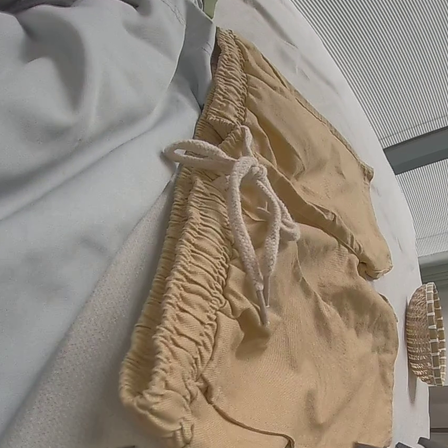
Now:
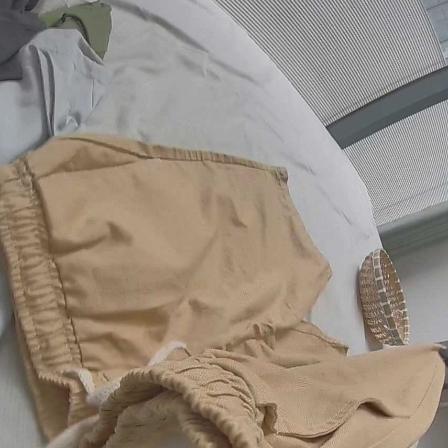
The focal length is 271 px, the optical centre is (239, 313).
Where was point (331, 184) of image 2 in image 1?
[390, 209]
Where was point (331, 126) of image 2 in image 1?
[386, 150]
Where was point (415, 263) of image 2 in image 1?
[446, 301]
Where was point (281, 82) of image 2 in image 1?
[351, 96]
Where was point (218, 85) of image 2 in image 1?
[308, 84]
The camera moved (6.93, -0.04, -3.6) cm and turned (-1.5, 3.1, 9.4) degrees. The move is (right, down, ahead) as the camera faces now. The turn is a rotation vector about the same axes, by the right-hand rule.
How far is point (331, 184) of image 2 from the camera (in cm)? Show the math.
Same point in image 1: (390, 209)
Lens distortion: too large to triangulate
Depth by eye ≈ 75.7 cm
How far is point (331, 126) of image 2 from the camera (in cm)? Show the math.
Same point in image 1: (386, 150)
Lens distortion: too large to triangulate
Depth by eye ≈ 123.7 cm
